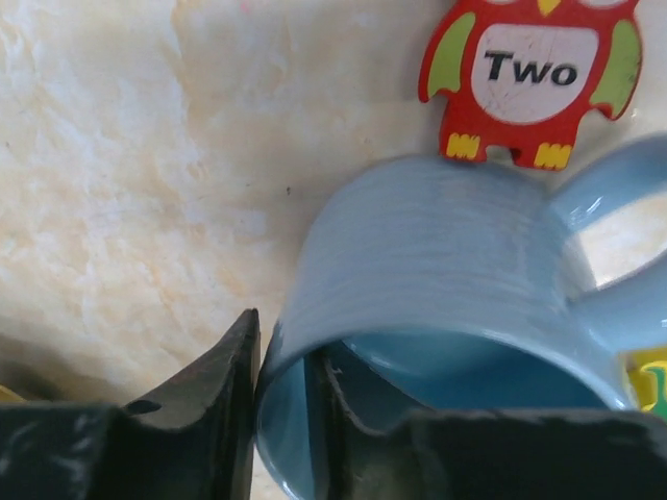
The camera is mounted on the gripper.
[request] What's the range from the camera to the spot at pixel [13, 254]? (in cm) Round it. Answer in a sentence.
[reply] The distance from the camera to the spot at pixel [13, 254] is 23 cm.
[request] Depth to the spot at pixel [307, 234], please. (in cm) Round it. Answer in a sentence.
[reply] The distance from the camera to the spot at pixel [307, 234] is 18 cm.
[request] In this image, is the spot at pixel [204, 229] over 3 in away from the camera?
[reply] yes
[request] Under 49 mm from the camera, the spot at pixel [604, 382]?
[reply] no
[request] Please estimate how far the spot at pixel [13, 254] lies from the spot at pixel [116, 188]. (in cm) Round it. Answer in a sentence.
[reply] The spot at pixel [13, 254] and the spot at pixel [116, 188] sit about 9 cm from each other.
